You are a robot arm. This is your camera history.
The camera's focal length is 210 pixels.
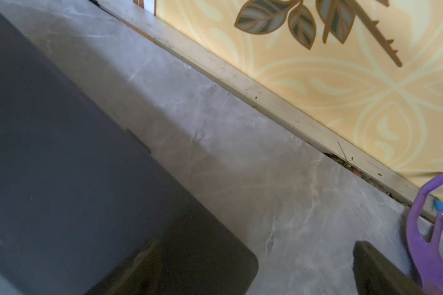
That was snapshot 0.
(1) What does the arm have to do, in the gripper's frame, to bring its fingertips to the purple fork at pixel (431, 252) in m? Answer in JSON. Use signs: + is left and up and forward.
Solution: {"left_m": -0.165, "up_m": -0.090, "forward_m": 0.065}
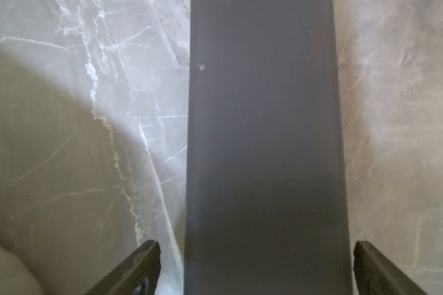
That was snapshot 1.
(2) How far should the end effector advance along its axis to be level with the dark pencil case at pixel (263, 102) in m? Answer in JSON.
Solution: {"value_m": 0.038}
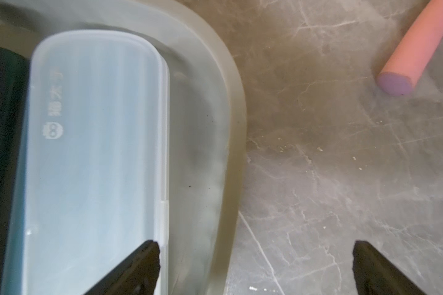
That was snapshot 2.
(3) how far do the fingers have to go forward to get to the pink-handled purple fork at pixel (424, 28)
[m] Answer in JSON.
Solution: {"value_m": 0.110}
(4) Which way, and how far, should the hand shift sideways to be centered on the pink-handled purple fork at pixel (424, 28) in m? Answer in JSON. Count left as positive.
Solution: {"left_m": -0.127}
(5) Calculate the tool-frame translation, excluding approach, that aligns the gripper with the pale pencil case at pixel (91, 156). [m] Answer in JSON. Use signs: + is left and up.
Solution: {"left_m": 0.096, "up_m": 0.021}
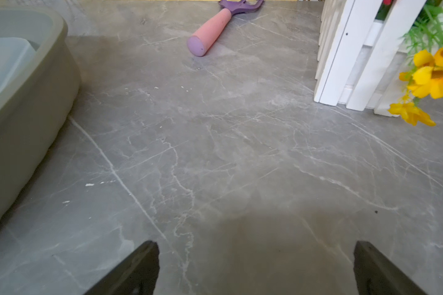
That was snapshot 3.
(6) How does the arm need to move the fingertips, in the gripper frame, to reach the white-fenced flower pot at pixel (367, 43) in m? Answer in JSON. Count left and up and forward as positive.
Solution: {"left_m": -0.098, "up_m": 0.072, "forward_m": 0.131}
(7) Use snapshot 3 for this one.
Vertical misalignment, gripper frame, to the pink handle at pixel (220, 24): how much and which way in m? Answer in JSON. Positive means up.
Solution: {"up_m": 0.085}
